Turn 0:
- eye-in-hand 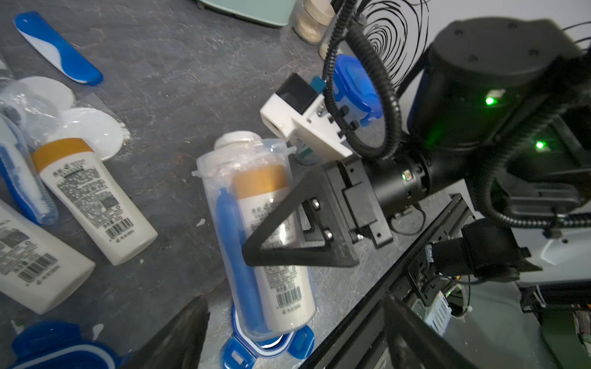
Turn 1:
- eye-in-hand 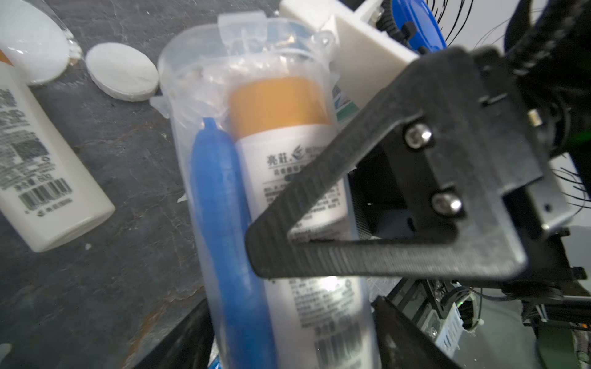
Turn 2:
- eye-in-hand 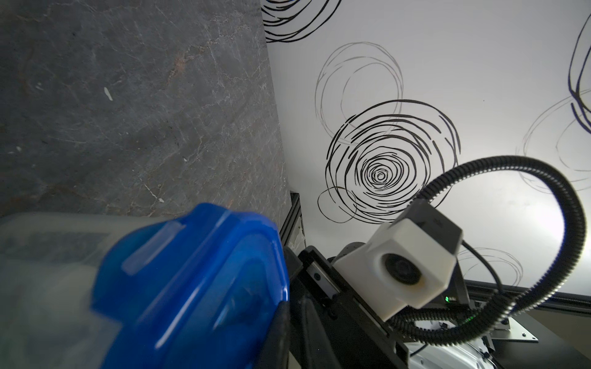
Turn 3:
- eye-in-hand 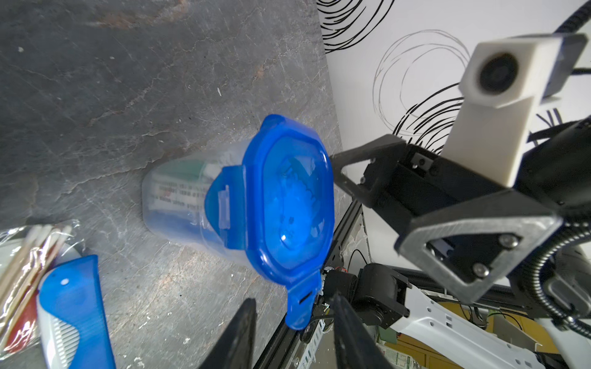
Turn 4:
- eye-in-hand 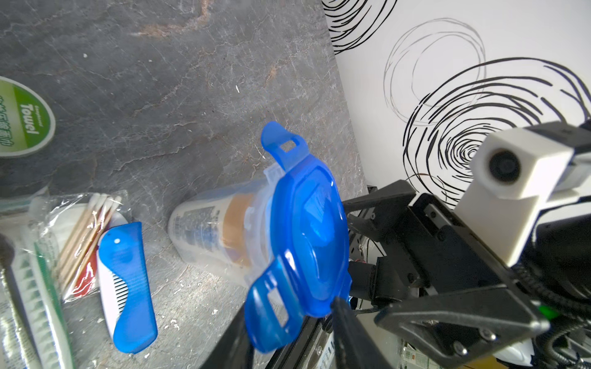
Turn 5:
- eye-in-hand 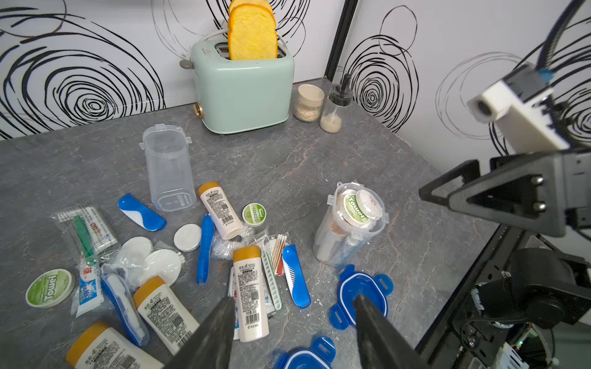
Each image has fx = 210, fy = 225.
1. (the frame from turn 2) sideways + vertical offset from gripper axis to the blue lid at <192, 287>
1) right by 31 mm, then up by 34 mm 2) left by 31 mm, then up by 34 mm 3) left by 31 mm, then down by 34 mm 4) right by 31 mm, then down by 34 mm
2
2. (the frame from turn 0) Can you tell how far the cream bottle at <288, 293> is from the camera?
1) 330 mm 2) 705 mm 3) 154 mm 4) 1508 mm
3
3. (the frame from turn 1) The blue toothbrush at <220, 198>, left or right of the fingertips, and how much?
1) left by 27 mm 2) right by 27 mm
1
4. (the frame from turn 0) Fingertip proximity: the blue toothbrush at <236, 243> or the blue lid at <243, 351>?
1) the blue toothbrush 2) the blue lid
1
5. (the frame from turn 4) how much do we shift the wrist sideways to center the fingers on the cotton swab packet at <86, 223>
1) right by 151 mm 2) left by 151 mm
2
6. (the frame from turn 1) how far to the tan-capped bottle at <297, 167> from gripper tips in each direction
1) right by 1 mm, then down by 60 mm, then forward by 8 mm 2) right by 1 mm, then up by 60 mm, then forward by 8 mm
2
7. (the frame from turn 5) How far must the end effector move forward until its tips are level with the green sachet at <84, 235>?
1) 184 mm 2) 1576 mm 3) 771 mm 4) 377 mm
1
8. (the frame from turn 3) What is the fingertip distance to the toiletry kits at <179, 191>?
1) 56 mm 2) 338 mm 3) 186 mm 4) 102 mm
4
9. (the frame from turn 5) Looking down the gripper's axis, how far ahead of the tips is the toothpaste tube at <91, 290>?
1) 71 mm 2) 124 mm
2
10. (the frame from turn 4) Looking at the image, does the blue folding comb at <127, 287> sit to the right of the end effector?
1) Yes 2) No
2
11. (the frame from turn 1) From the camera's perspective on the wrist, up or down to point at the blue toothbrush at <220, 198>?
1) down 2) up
2
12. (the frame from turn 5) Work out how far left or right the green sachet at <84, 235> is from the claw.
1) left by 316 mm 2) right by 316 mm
1
